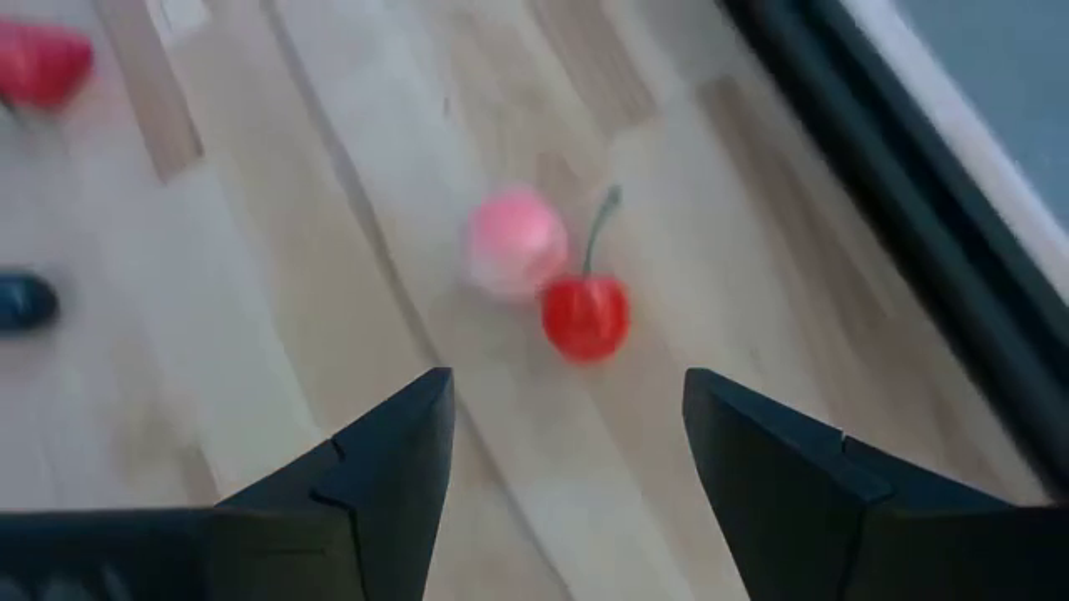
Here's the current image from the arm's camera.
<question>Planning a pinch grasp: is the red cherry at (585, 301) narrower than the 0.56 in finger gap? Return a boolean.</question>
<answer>false</answer>
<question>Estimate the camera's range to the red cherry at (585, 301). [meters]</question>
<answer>0.154 m</answer>
